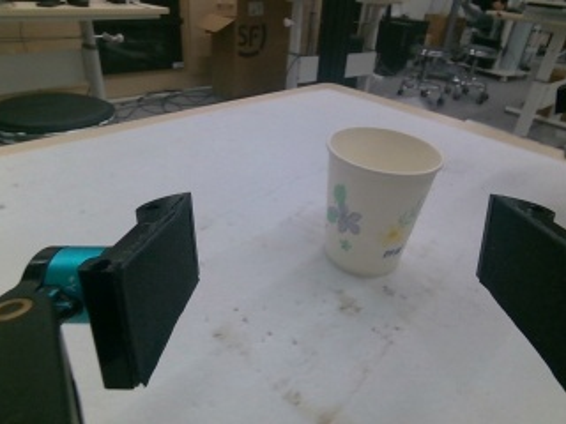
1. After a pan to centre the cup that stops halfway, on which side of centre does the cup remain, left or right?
right
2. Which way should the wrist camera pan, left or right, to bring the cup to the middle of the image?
right
